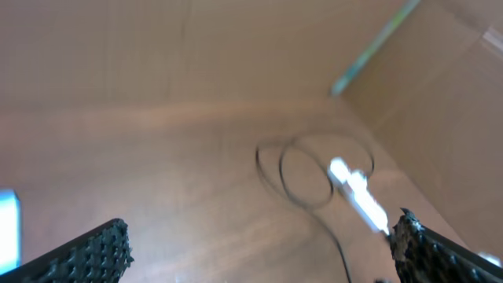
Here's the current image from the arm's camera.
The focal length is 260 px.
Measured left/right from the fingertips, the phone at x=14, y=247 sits 323 millimeters to the left.
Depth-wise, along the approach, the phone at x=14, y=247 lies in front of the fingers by 175 millimeters.
